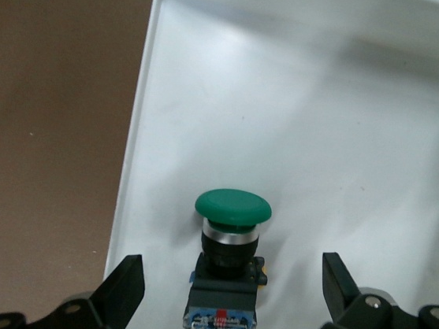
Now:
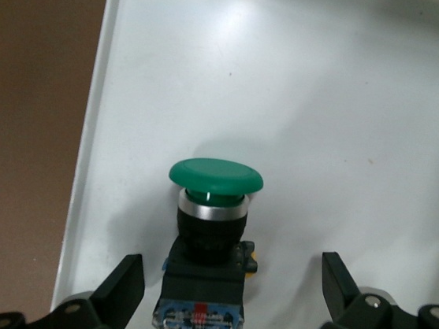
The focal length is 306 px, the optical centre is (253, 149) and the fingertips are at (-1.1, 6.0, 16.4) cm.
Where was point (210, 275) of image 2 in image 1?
[228, 287]
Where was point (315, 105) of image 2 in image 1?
[315, 142]
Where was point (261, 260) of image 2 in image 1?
[270, 272]
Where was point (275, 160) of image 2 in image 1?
[281, 188]
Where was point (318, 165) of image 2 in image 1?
[317, 192]
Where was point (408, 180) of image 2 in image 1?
[395, 204]
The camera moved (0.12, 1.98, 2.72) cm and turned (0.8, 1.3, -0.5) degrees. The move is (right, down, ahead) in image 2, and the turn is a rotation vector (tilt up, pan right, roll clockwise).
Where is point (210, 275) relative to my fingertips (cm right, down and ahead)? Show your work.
Match in image 1: (228, 287)
Lens distortion: small
Corrected for the turn = (228, 287) rotated by (-0.8, -1.3, 0.5) degrees = (220, 292)
Shift in y = 292 - 275 = 17 px
Pixels from centre = 292 - 149 = 143 px
Depth = (focal length * move down - pixels from centre * move ahead) / shift = (306 * 1.98 - 143 * 2.72) / 17 = (605.88 - 388.96) / 17 = 216.92 / 17 = 12.8 cm
Right of the camera = (x - centre x) * depth / focal length = (210 - 253) * 12.8 / 306 = -1.8 cm
Down from the camera = (y - centre y) * depth / focal length = (275 - 149) * 12.8 / 306 = 5.3 cm
From the fingertips = (right, down, depth) - fingertips = (-1.8, 5.3, 12.8) - (-1.1, 6.0, 16.4) = (-0.7, -0.7, -3.6) cm
Between the fingers? maybe
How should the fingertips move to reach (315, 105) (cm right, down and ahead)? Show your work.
Match in image 1: (315, 142)
Lens distortion: small
Corrected for the turn = (315, 142) rotated by (-0.8, -1.3, 0.5) degrees = (308, 147)
Shift in y = 147 - 105 = 42 px
Pixels from centre = 147 - 149 = -2 px
Depth = (focal length * move down - pixels from centre * move ahead) / shift = (306 * 1.98 - (-2) * 2.72) / 42 = (605.88 - (-5.44)) / 42 = 611.32 / 42 = 14.6 cm
Right of the camera = (x - centre x) * depth / focal length = (315 - 253) * 14.6 / 306 = 3.0 cm
Down from the camera = (y - centre y) * depth / focal length = (105 - 149) * 14.6 / 306 = -2.1 cm
From the fingertips = (right, down, depth) - fingertips = (3.0, -2.1, 14.6) - (-1.1, 6.0, 16.4) = (4.1, -8.1, -1.8) cm
Between the fingers? no
